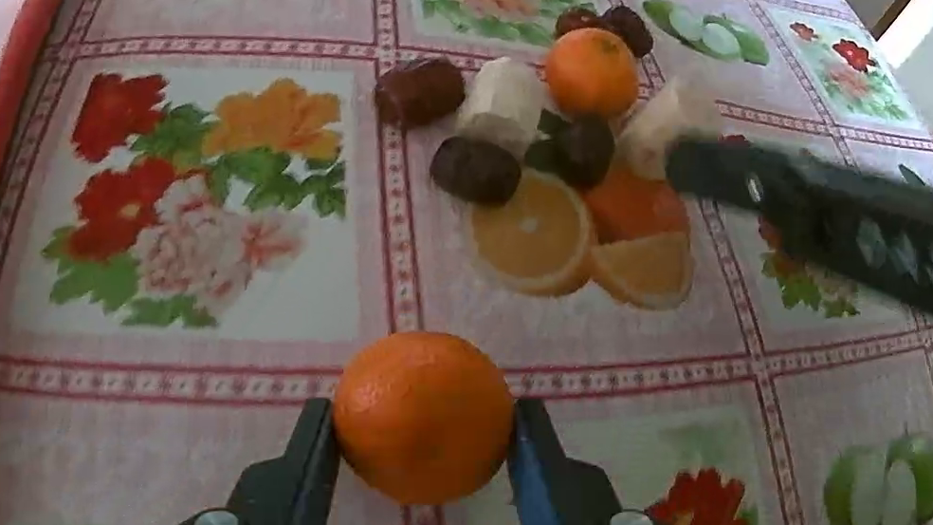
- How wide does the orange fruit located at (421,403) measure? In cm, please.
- 3.4 cm
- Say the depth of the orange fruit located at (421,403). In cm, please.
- 10.1 cm
